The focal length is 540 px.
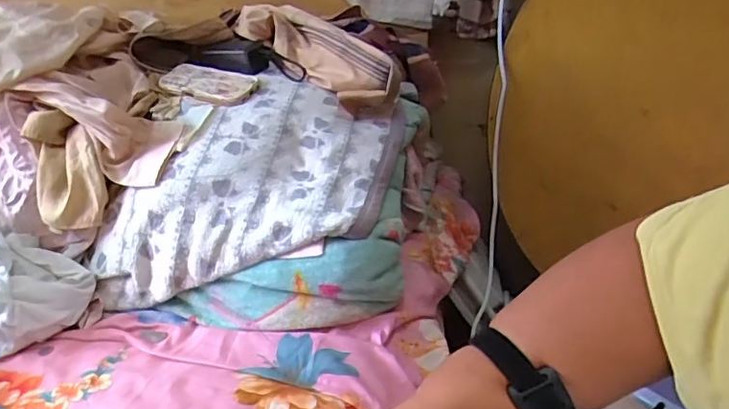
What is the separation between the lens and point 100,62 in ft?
3.032

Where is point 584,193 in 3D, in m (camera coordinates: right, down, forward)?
(0.433, -0.023, 1.157)

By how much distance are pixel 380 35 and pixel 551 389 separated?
0.768m

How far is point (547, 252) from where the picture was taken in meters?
1.209

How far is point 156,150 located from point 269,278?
10.71 inches

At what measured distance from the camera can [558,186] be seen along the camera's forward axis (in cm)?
114.7

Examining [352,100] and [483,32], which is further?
[483,32]

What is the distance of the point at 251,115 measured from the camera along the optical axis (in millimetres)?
825

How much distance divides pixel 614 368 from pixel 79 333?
63.1 centimetres

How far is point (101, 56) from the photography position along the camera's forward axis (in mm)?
907

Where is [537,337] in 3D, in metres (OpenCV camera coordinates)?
(0.122, 0.096, 0.411)

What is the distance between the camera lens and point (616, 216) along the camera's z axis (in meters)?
1.173

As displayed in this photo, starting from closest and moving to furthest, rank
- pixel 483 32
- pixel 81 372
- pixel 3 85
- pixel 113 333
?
pixel 81 372
pixel 113 333
pixel 3 85
pixel 483 32

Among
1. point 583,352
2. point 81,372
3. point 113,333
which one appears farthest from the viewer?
point 113,333

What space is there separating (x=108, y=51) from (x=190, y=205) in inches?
15.34

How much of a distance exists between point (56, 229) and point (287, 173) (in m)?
0.351

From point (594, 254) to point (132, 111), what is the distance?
71.8 cm

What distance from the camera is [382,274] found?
699 millimetres

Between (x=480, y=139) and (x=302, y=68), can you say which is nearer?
(x=302, y=68)

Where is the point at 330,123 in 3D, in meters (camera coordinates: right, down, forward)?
(-0.056, -0.126, 0.840)

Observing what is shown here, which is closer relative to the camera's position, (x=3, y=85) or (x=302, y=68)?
(x=3, y=85)

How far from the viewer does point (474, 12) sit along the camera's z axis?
1.215 metres

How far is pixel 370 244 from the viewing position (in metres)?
0.687
